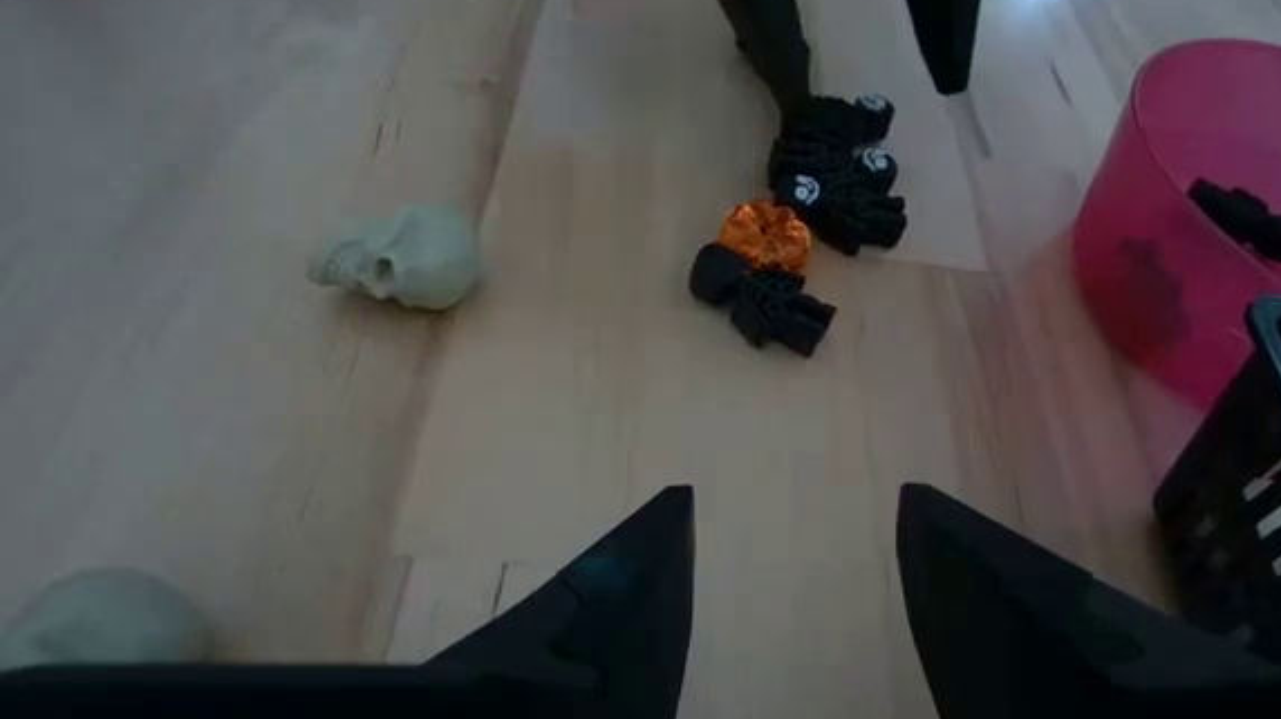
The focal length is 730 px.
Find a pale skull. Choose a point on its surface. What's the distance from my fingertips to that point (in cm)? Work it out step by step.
Where the fingertips would meet: pixel (795, 515), depth: about 10.9 cm
Pale skull: pixel (406, 260), depth: about 14.9 cm
Forward = object depth - fingertip depth = 14.9 - 10.9 = 4.0 cm
Right of the fingertips: about -7.6 cm
Down from the fingertips: about -4.5 cm
Straight-line distance = sqrt(forward^2 + right^2 + down^2) = sqrt(4.0^2 + (-7.6)^2 + (-4.5)^2) = 9.7 cm
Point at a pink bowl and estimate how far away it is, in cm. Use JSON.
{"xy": [1250, 117], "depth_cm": 21.6}
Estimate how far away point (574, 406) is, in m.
0.155
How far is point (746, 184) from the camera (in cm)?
20.5
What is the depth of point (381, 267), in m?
0.150
